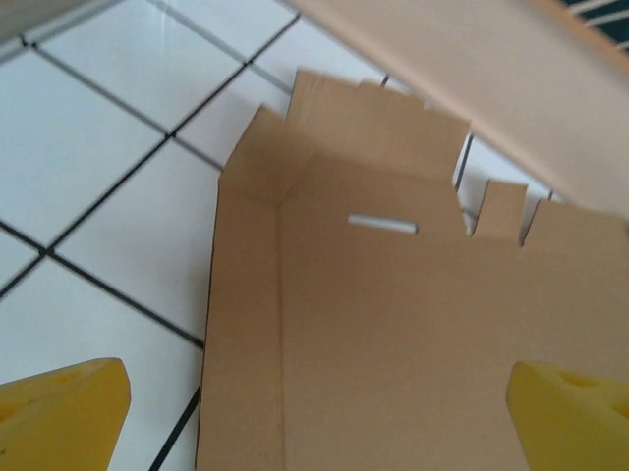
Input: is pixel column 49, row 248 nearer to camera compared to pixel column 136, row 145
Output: Yes
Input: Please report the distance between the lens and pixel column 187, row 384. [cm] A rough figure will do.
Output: ~19 centimetres
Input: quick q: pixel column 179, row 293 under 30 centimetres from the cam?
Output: Yes
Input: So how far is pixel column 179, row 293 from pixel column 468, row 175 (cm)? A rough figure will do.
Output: ~27 centimetres
